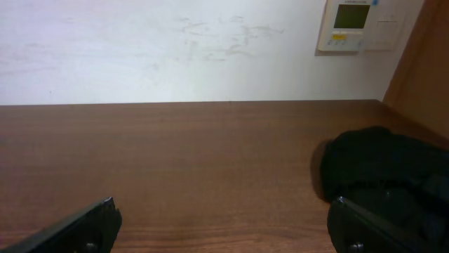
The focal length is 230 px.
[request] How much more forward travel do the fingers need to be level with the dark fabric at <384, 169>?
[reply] 19.3 centimeters.
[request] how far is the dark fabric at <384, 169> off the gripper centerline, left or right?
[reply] Right 22.7 centimeters.
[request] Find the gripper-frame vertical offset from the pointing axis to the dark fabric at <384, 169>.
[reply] Down 11.7 centimeters.
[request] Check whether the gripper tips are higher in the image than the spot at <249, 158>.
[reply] No.
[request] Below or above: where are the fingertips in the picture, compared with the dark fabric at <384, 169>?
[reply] Below.
